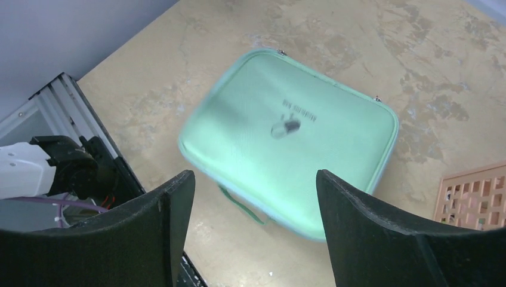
**Should the hand be moved left or right to match up with the mint-green woven-fabric medicine kit at (x=280, y=125)? Use a full sentence.**
To line up with the mint-green woven-fabric medicine kit at (x=280, y=125), the gripper must shift right.

